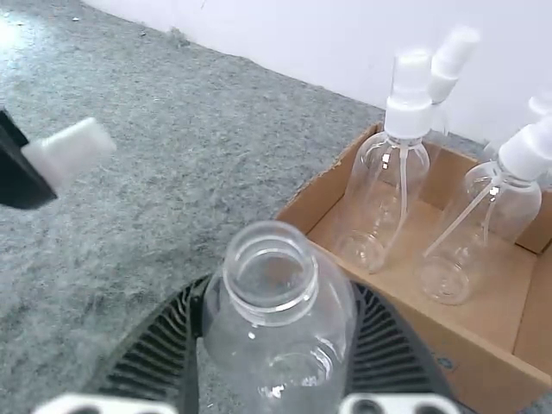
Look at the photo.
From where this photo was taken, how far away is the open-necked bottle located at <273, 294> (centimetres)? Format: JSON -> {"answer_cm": 10.9}
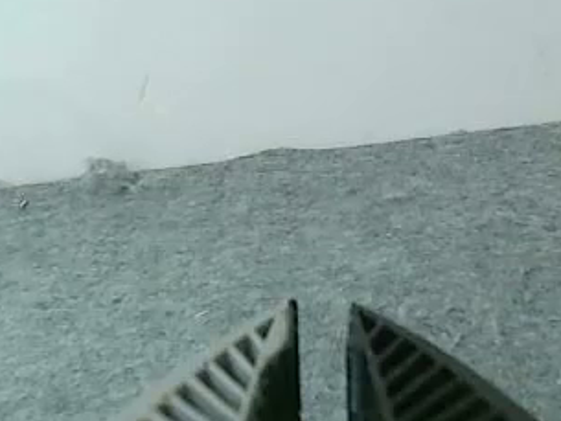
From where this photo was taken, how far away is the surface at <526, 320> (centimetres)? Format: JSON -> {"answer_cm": 32.9}
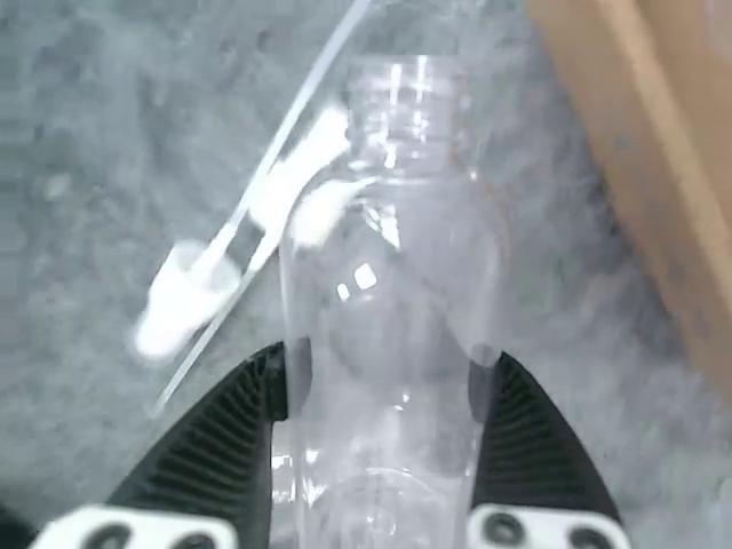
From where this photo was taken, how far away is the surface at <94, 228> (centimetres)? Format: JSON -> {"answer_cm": 17.4}
